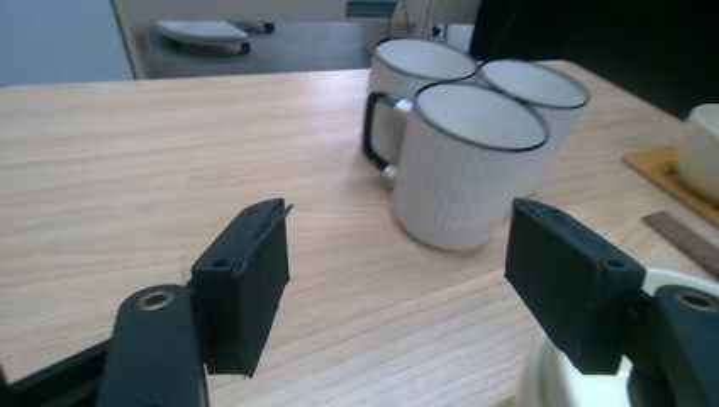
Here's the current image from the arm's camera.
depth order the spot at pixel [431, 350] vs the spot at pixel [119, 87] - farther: spot at pixel [119, 87]
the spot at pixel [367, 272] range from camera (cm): 25
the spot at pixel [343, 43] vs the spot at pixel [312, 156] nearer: spot at pixel [312, 156]
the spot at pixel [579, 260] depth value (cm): 7
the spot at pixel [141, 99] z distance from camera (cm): 37
